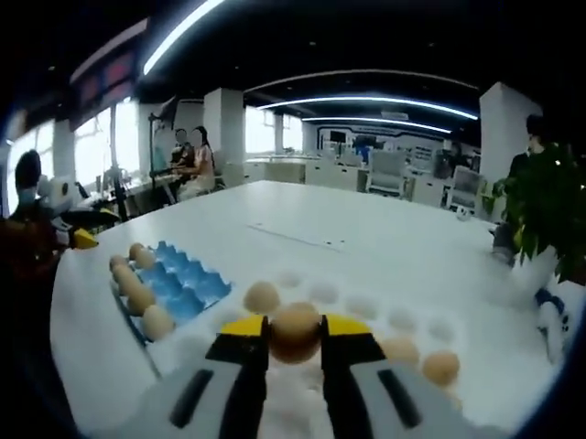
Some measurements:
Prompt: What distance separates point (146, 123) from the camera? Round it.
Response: Roughly 2.94m.

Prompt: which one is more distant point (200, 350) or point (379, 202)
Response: Point (379, 202).

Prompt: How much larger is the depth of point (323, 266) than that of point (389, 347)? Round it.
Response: Roughly 0.20m.

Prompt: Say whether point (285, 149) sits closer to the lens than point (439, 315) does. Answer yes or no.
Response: No.

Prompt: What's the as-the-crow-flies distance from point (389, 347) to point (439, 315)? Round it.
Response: Roughly 0.11m.

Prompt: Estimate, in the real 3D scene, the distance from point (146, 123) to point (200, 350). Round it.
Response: Roughly 5.05m.

